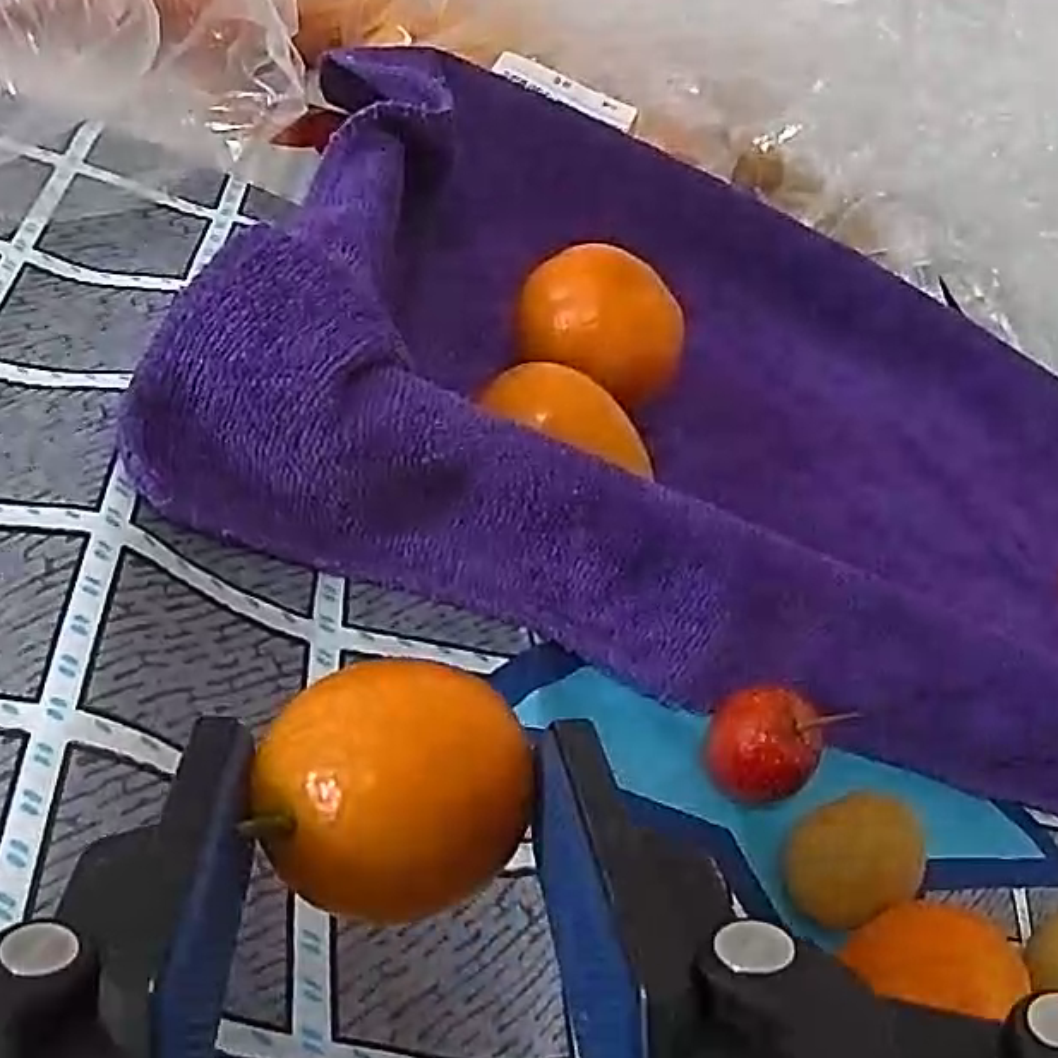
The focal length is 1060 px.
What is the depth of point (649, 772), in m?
0.188
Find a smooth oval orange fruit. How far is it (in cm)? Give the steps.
Pixel: (393, 772)
Endpoints: (249, 791), (532, 791)
Size in pixels = 532 - 249 = 283 px
True size ≈ 3.0 cm
Distance from the camera = focal length · true size / size in pixels = 1060 · 3.0 / 283 = 11.2 cm
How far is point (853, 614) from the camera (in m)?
0.194
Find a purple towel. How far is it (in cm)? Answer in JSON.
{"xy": [859, 516], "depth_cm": 28.0}
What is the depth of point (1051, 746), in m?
0.209
